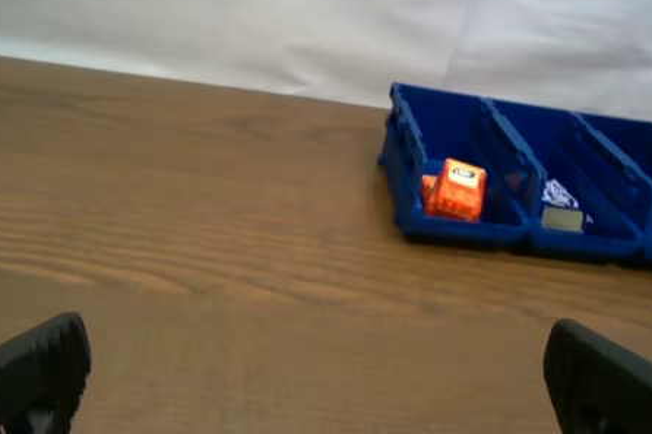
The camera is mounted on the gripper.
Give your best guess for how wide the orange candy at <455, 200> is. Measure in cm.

4.0

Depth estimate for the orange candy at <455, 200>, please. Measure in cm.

38.5

